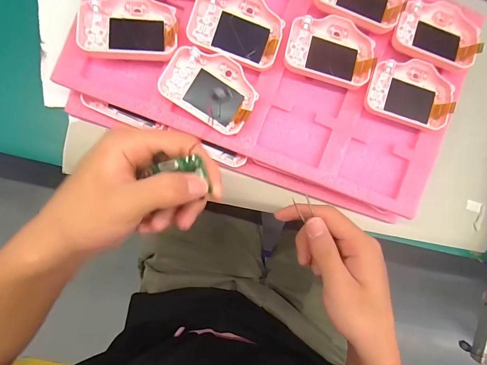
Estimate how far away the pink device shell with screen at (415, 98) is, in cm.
30.6
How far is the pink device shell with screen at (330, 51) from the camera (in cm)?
29.8
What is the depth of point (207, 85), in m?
0.279
